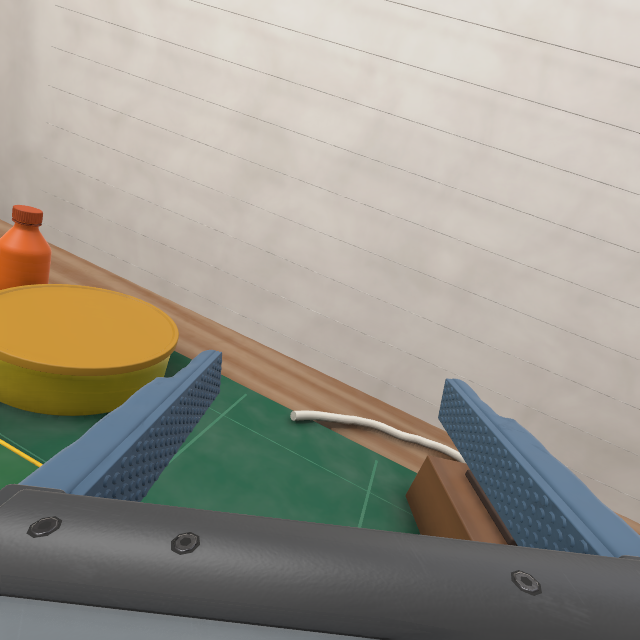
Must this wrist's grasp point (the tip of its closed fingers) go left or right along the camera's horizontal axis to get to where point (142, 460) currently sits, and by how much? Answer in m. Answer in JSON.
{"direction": "left", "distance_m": 0.062}

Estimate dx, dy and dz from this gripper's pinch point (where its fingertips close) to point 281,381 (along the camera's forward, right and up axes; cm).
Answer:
(36.4, -6.5, -5.8)

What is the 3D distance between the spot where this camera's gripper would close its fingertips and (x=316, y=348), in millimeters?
1701

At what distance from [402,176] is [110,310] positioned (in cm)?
143.0

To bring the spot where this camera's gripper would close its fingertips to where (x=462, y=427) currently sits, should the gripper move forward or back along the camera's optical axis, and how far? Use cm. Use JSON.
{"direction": "back", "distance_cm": 3.3}

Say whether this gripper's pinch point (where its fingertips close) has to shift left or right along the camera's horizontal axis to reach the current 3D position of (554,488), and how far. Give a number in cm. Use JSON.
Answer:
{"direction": "right", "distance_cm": 6.3}

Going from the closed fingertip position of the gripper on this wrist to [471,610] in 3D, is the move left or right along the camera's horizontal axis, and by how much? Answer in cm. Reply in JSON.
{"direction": "right", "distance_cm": 1.7}

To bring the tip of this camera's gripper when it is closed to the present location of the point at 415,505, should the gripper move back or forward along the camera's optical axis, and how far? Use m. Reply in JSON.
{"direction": "forward", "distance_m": 0.189}

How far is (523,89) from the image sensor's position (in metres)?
1.41

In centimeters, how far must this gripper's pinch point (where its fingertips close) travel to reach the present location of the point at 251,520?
13.6

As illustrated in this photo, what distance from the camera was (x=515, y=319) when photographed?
62.95 inches

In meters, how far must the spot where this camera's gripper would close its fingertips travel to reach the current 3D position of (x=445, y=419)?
0.06

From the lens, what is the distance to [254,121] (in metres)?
1.73

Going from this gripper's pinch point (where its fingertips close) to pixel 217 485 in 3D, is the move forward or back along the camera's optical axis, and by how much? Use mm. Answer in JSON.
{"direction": "forward", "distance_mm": 140}

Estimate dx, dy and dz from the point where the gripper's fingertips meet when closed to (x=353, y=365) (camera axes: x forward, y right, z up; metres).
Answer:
(1.659, 0.161, -0.191)

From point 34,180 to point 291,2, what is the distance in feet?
5.71

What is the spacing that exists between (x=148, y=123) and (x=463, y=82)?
1.49 m

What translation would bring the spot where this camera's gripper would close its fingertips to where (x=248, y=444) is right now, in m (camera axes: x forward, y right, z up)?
(0.203, -0.084, -0.100)

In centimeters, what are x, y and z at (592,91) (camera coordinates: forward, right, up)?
(135.0, 98.3, 82.5)

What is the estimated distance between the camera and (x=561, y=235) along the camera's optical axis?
58.25 inches
